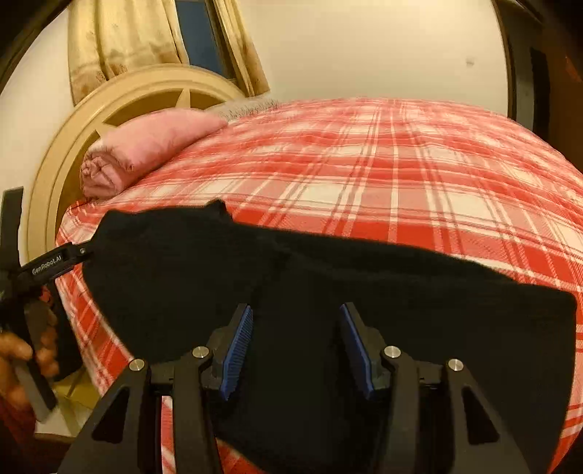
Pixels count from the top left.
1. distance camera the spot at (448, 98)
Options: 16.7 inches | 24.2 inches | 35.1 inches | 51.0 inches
51.0 inches
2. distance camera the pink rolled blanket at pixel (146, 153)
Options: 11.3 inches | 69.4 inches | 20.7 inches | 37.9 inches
20.7 inches
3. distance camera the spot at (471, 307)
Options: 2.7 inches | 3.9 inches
3.9 inches
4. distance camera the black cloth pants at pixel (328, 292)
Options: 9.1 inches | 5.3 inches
5.3 inches
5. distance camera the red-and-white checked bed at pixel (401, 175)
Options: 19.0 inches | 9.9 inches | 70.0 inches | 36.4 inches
9.9 inches
